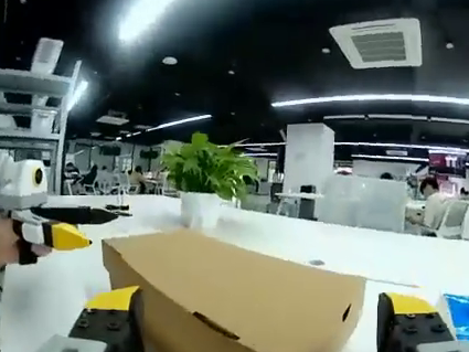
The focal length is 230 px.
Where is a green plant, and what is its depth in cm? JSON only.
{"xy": [204, 167], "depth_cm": 75.0}
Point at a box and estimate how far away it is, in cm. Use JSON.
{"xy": [255, 324], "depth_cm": 12.9}
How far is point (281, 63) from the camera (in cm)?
283.9
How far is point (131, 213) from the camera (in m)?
0.928
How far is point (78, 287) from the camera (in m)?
0.265
